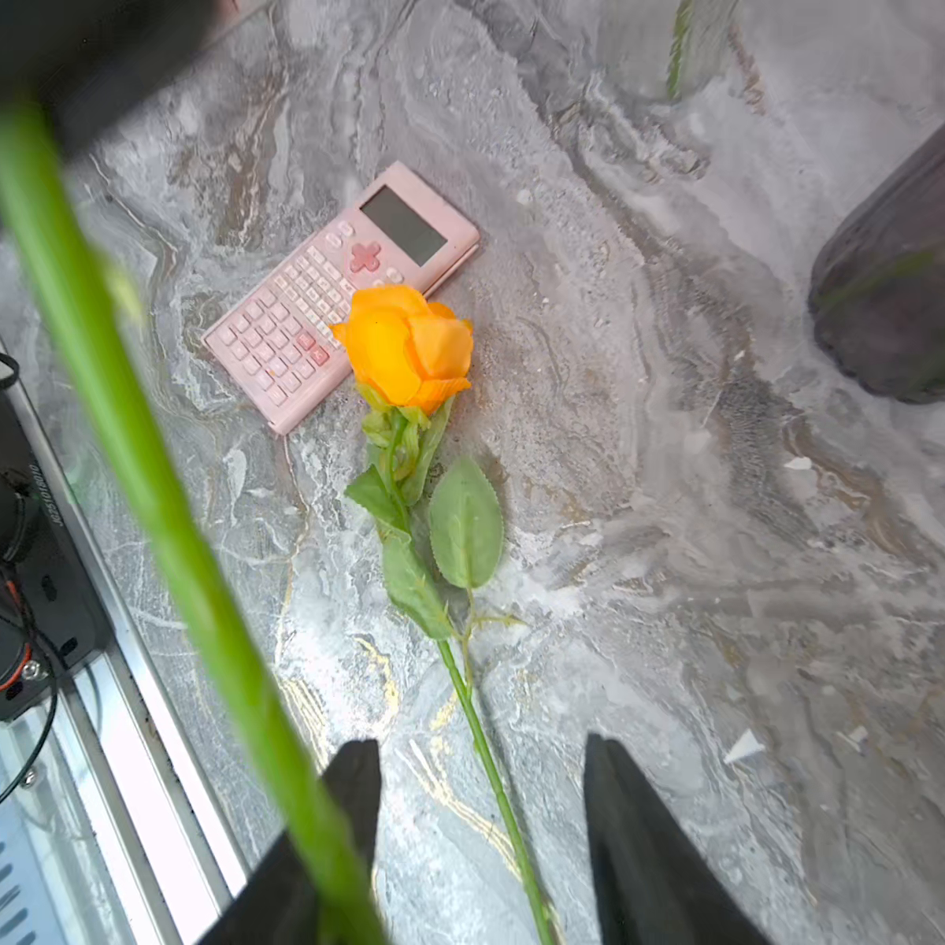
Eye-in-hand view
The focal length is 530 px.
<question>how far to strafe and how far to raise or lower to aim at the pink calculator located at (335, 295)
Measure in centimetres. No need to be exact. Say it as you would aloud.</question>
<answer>left nine centimetres and up three centimetres</answer>
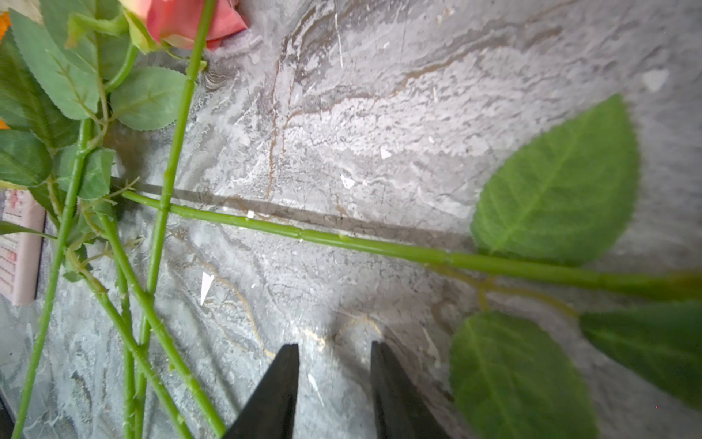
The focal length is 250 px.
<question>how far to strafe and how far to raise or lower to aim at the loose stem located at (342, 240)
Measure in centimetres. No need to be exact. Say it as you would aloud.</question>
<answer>right zero centimetres and up three centimetres</answer>
